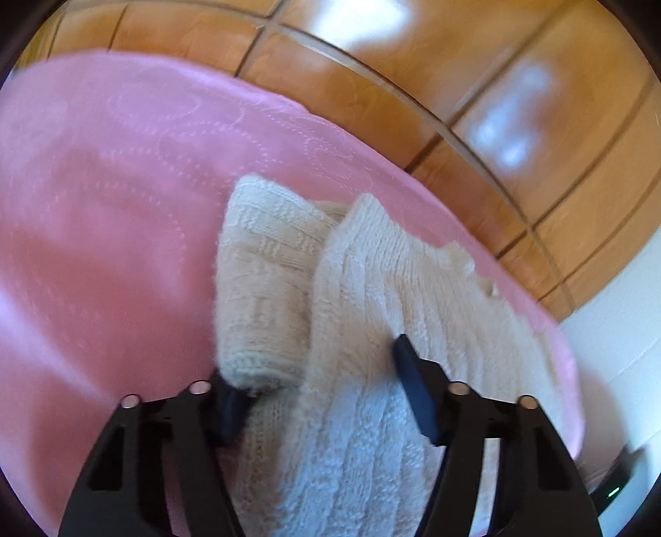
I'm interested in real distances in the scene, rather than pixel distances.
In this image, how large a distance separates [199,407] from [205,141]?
199 millimetres

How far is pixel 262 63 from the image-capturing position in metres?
0.325

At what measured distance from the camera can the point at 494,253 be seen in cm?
60.8

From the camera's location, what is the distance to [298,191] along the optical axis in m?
0.200

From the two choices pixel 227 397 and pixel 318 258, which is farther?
pixel 318 258

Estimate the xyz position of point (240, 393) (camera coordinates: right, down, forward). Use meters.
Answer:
(-0.031, 0.040, 0.076)

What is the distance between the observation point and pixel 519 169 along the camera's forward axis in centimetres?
42.5

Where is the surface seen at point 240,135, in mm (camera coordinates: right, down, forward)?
(-87, -132, 205)

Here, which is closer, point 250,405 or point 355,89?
point 250,405

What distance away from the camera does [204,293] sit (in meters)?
0.108

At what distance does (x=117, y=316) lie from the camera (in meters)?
0.076

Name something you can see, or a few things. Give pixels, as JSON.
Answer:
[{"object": "pink cover", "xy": [108, 215]}, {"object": "pale wall", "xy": [620, 335]}]

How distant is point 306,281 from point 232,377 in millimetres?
59

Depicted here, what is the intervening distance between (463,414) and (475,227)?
0.611m

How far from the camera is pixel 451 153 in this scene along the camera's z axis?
435mm

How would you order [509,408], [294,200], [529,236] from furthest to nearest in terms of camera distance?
[529,236], [294,200], [509,408]

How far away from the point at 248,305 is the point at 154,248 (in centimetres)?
6.2

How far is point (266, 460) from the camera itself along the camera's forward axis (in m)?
0.069
